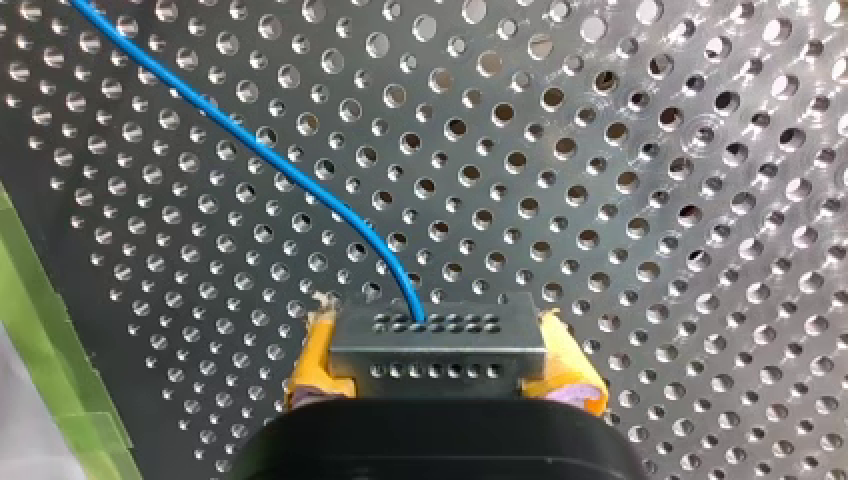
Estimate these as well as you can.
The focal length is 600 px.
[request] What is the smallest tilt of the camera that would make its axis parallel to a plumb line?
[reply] 23°
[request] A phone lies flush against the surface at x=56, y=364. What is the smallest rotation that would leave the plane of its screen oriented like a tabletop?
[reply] 1°
